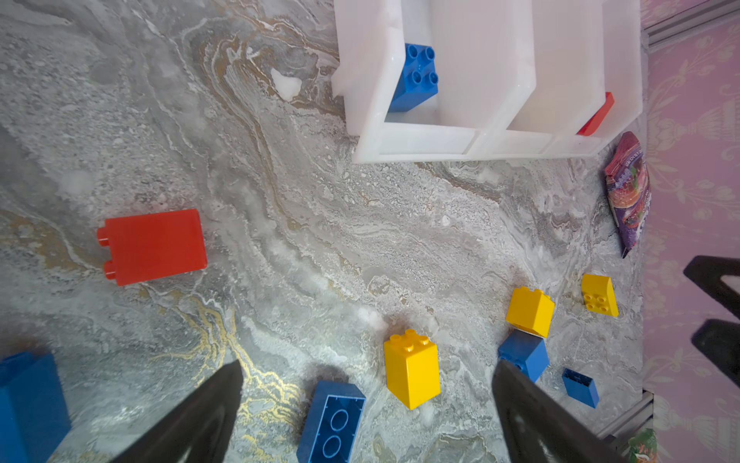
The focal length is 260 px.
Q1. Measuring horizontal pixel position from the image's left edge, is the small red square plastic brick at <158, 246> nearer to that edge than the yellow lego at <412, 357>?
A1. Yes

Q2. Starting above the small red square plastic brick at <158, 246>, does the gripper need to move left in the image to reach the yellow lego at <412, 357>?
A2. No

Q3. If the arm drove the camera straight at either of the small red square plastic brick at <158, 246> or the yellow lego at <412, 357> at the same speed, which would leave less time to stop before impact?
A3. The small red square plastic brick

